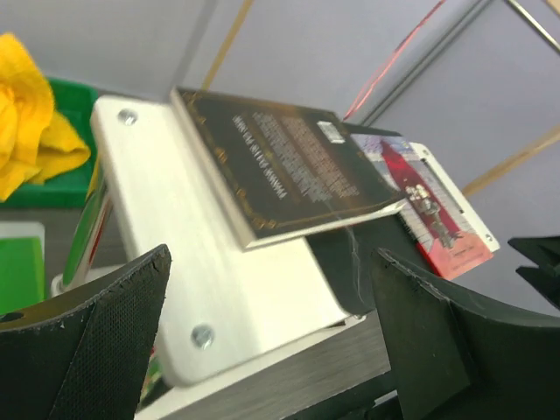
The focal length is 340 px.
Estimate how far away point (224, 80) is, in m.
0.83
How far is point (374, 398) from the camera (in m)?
0.66
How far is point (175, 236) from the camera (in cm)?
20.5
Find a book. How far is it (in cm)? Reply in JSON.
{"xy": [446, 238], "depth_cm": 38.4}
